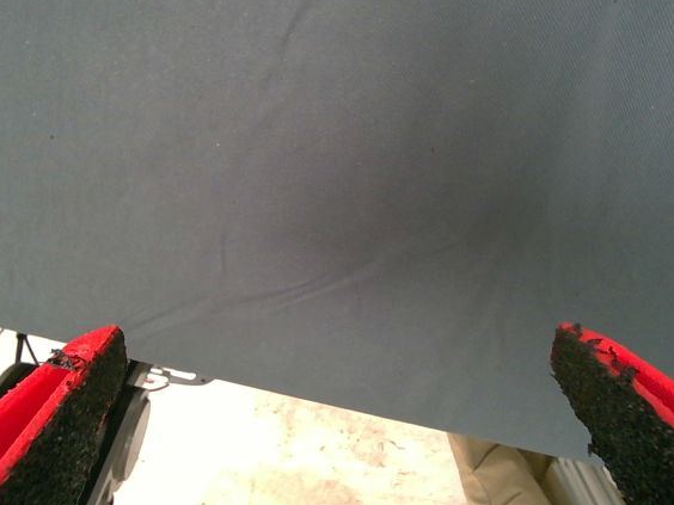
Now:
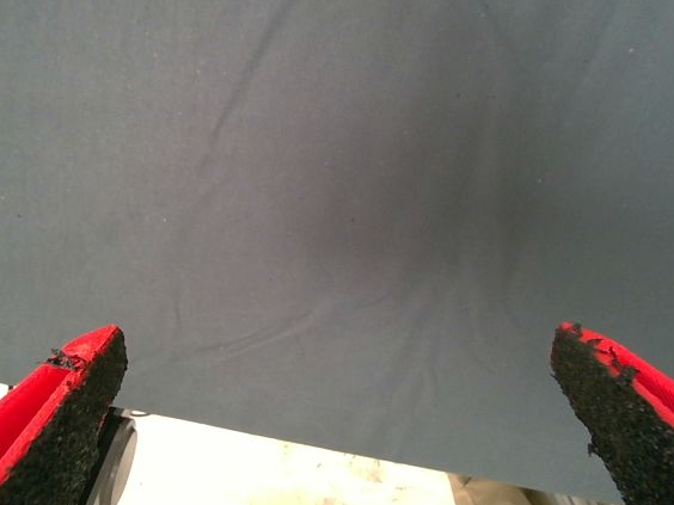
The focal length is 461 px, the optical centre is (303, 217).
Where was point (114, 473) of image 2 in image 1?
[128, 443]
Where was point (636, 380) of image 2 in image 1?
on the gripper
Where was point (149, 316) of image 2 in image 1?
[192, 260]
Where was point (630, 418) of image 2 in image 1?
on the gripper
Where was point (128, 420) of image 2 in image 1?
[142, 390]
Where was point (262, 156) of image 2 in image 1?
[336, 70]
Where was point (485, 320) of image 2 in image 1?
[567, 272]
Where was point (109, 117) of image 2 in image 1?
[163, 17]
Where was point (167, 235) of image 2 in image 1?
[220, 164]
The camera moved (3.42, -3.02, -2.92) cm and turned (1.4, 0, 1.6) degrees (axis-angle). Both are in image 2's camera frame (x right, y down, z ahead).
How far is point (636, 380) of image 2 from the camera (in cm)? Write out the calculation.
Match in image 1: it moves with the camera, so can't triangulate
Depth by eye: about 7.6 cm
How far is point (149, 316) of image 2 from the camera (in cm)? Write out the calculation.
Match in image 1: (192, 260)
Lens distortion: small
Without the rotation = (192, 260) rotated by (-1.4, 0, -1.6) degrees = (193, 274)
Parallax in x = 193 - 149 = 44 px
Pixels from centre = 193 - 303 = -110 px
Depth = (focal length * move right - pixels from centre * move ahead) / parallax = (461 * 3.42 - (-110) * (-2.92)) / 44 = (1576.62 - 321.2) / 44 = 1255.42 / 44 = 28.5 cm
